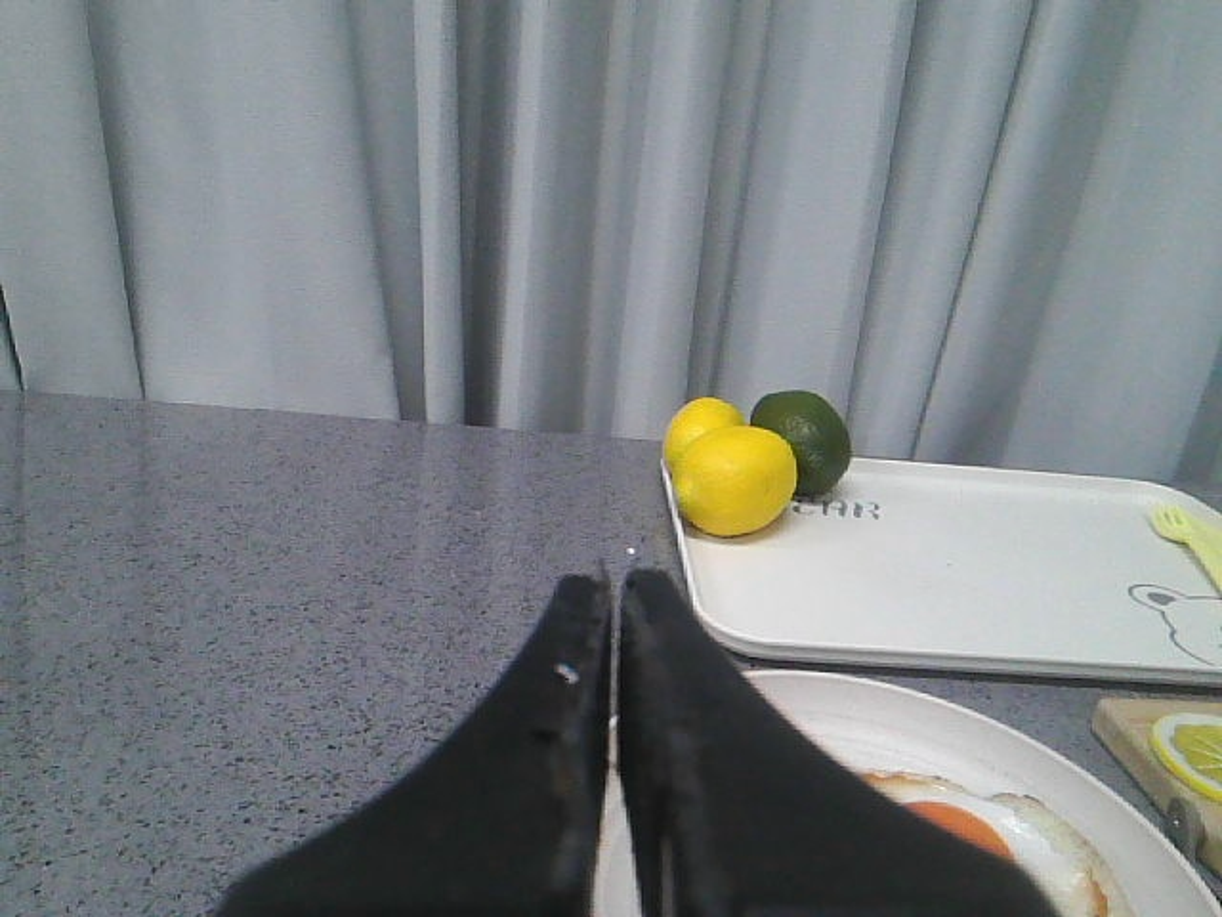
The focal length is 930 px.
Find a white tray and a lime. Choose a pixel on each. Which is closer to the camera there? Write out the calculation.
White tray: at (927, 564), depth ≈ 54.7 cm
Lime: at (804, 419), depth ≈ 61.3 cm
Depths: 54.7 < 61.3
Closer: white tray
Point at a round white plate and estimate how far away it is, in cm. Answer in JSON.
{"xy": [871, 725], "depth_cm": 36.8}
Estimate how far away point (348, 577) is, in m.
0.483
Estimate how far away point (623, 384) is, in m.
0.743
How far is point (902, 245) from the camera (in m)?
0.707
